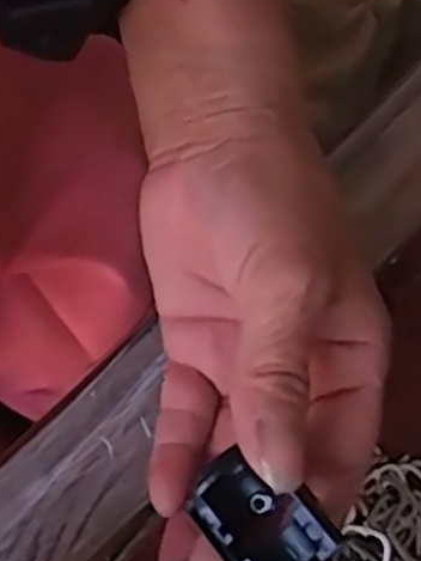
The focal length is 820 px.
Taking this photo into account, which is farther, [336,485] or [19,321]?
[19,321]

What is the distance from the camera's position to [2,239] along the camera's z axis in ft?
1.269

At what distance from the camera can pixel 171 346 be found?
10.11 inches

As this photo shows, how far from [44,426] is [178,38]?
137mm

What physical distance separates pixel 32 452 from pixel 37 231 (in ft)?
0.498

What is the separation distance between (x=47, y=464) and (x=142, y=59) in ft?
0.447

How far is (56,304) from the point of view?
1.351 feet

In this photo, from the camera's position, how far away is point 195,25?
236 millimetres

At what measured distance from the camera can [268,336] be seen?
207 mm

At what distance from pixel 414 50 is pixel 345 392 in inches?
26.67

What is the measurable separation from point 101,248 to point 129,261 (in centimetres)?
1.6

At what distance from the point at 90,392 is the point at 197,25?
0.128m

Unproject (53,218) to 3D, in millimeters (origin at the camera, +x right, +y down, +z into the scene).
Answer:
(-79, -31, 408)

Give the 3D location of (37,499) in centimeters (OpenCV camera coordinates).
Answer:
(-5.7, 7.1, 27.6)

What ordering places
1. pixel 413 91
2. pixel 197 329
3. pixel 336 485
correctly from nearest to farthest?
pixel 336 485 < pixel 197 329 < pixel 413 91

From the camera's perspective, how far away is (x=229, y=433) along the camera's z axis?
0.824ft

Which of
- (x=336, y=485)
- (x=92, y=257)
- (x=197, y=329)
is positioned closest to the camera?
(x=336, y=485)

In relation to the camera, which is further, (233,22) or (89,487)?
(89,487)

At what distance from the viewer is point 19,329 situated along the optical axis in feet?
1.339

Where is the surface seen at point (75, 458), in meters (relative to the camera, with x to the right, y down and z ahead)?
(-0.045, 0.058, 0.279)

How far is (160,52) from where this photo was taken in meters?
0.241

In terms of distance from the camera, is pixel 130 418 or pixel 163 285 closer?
pixel 163 285

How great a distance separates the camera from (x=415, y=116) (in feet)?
1.017
